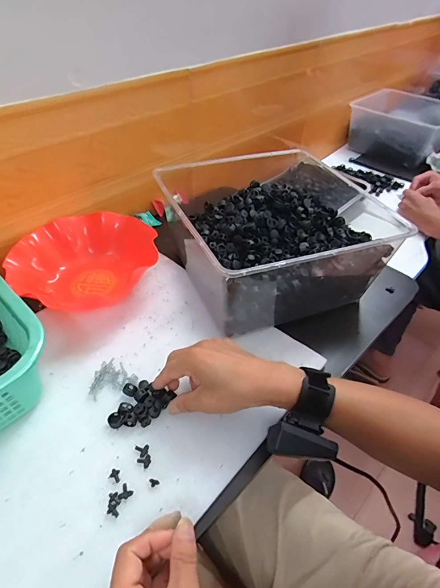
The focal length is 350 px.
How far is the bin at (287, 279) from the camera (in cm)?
57.2
